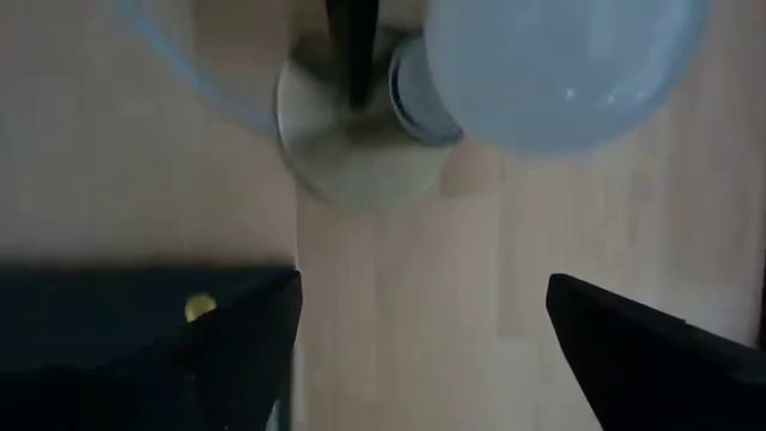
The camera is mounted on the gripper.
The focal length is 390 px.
Would a student be correct in claiming the camera is closer to the bulb than to the disc?

yes

If something moved straight from the lens to each object at the same pace, which trip, to the disc or the bulb, would be slower?

the disc

Wiping the photo from its right edge toward its left edge, which gets reached sooner, the bulb or the disc?

the bulb

Relative to the bulb, is the camera's pointing error a leftward one?

yes

